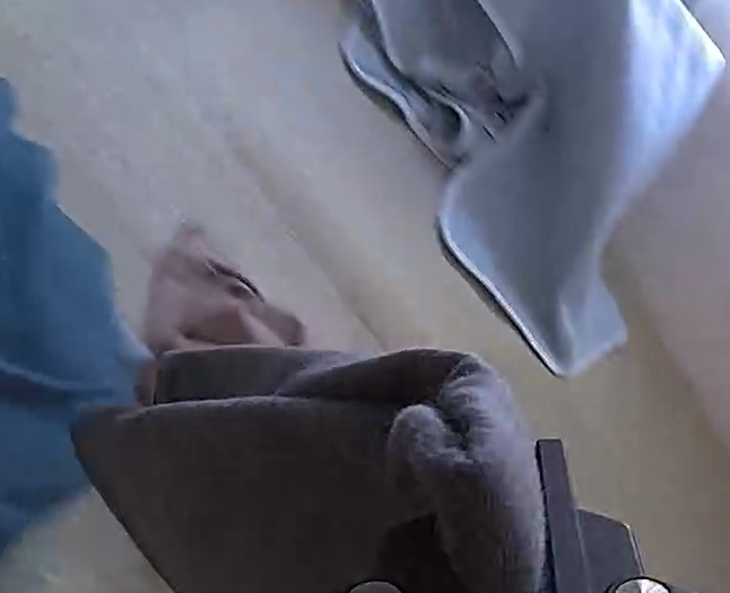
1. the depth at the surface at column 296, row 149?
approximately 749 millimeters
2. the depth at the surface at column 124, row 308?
approximately 495 millimeters
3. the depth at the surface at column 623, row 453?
approximately 1109 millimeters
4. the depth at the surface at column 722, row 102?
approximately 1264 millimeters
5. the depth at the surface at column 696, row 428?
approximately 1502 millimeters
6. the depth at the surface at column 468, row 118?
approximately 1012 millimeters
